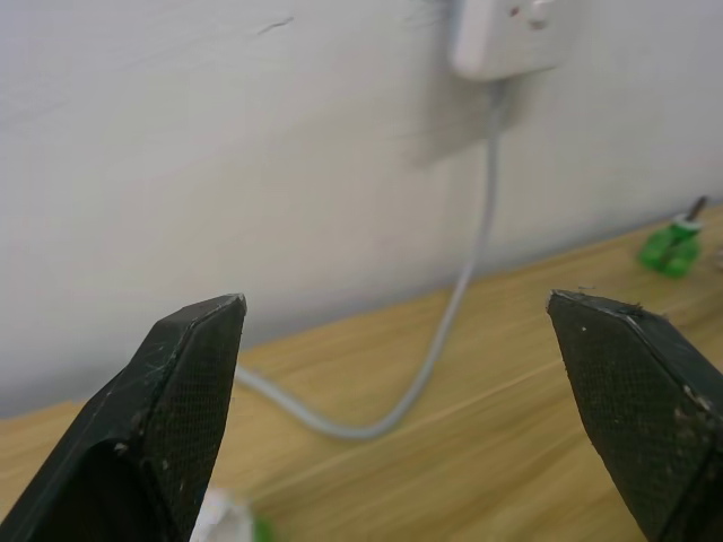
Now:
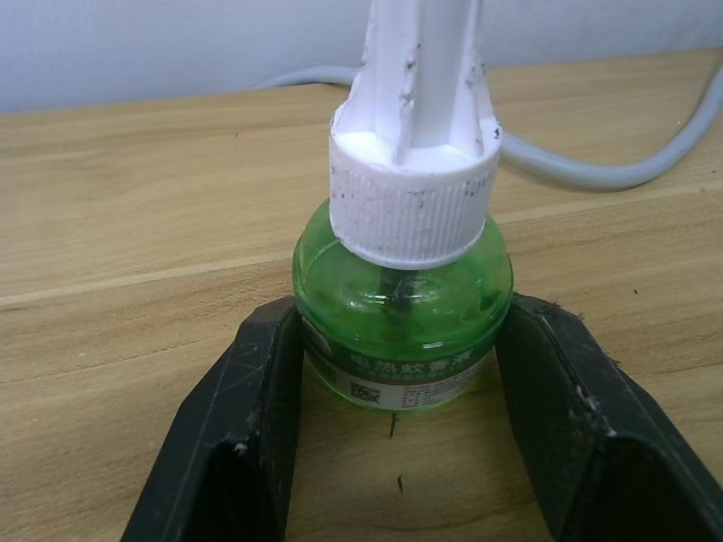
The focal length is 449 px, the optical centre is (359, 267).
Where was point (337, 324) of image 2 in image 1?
out of view
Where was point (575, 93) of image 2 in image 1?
[351, 352]
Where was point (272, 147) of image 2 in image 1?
hidden
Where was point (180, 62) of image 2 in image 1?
[65, 362]
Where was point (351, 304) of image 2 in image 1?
out of view
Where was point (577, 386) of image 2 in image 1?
on the gripper
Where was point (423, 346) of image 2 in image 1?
out of view
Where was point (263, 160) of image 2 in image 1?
hidden
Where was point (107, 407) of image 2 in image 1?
out of view
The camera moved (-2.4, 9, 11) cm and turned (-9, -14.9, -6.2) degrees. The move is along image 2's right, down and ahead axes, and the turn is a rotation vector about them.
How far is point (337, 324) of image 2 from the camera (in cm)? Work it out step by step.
In image 1: out of view, so can't triangulate
Depth ≈ 7.5 cm
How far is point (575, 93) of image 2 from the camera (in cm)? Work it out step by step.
In image 1: (351, 352)
Lens distortion: small
With the camera's turn undone = (351, 352) rotated by (9, 14.9, 6.2) degrees = (464, 287)
Disparity in y = 287 − 93 = 194 px
Pixels from centre = 287 − 267 = 20 px
Depth = (focal length × move down − pixels from centre × move ahead) / disparity = (449 × 9 − 20 × 11) / 194 = (4041 − 220) / 194 = 3821 / 194 = 19.7 cm
